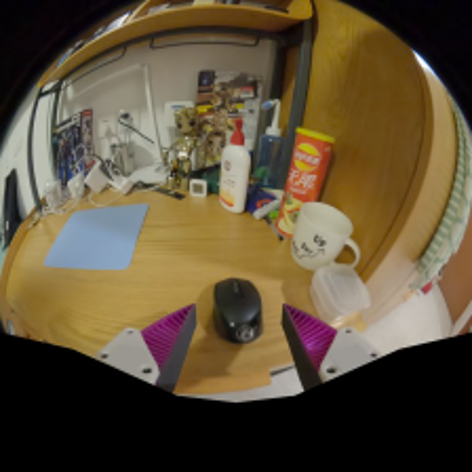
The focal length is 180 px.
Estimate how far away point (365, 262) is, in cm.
24.2
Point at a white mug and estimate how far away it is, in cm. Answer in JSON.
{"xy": [321, 232], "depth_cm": 24.5}
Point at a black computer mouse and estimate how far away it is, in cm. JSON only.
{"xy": [239, 306], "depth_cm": 20.2}
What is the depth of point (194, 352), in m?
0.184
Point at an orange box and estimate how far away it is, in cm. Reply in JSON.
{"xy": [312, 150], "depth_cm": 25.1}
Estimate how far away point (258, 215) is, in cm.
39.2
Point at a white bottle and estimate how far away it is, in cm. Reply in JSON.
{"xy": [234, 171], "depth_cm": 35.3}
